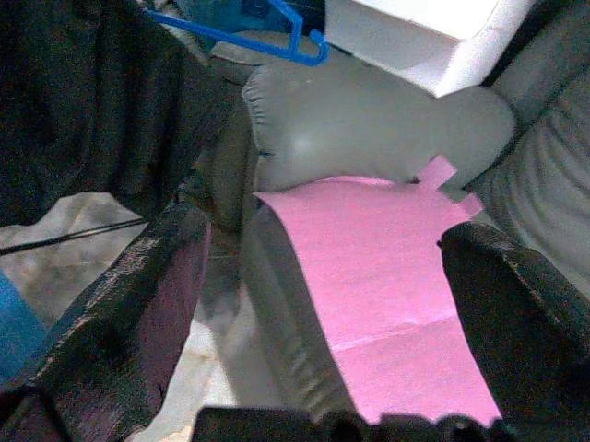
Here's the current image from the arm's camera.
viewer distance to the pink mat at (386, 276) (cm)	51
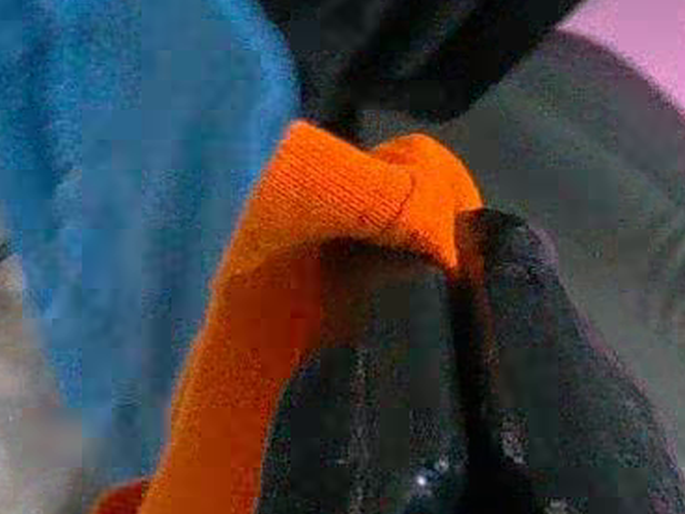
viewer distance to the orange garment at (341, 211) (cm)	8
